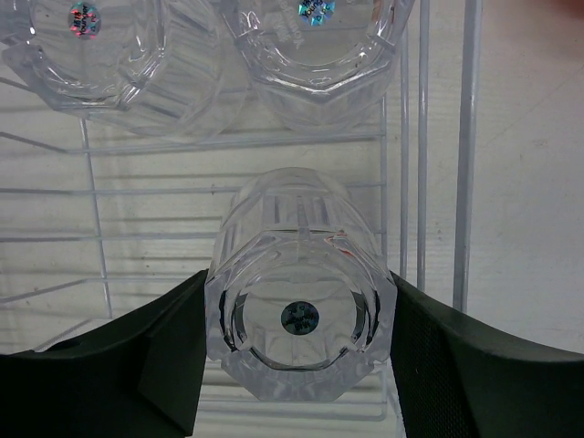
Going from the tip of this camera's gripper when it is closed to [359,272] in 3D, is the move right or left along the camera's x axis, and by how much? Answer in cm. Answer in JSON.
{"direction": "right", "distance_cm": 2.0}

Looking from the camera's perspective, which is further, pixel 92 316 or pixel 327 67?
pixel 92 316

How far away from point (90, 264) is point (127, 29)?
198 millimetres

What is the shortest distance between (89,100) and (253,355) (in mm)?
111

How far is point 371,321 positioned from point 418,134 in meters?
0.148

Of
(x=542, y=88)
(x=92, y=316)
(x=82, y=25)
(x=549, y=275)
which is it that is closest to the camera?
(x=82, y=25)

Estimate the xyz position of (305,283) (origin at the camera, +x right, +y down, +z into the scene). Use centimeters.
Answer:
(0.2, 1.8, 11.3)

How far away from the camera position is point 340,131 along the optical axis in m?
0.229

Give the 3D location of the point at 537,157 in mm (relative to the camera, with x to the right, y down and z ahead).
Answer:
(148, -42, 220)

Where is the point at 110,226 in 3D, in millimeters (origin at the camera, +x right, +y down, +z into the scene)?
(-138, 1, 261)

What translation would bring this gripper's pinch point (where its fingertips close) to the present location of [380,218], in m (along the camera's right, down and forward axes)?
(0.055, -0.022, 0.088)

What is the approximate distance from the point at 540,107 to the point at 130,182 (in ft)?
0.891

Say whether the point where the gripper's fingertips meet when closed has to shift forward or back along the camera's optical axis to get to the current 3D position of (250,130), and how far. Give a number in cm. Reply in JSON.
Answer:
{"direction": "forward", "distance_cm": 8.7}

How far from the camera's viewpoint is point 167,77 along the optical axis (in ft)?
0.462

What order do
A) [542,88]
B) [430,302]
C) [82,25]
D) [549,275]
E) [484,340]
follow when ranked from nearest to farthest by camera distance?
[484,340], [430,302], [82,25], [542,88], [549,275]

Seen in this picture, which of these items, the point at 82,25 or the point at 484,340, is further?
the point at 82,25

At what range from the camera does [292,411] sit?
0.894ft

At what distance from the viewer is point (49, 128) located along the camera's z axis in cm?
25.2

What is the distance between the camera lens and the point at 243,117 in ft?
0.771

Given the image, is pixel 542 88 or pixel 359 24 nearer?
pixel 359 24

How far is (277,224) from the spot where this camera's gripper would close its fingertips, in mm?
39

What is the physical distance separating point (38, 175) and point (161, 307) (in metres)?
0.227

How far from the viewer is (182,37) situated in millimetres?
139

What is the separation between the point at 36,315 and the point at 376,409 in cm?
27.6

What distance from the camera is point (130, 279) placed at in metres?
0.266

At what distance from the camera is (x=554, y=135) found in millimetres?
216

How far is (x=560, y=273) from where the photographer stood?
231 mm
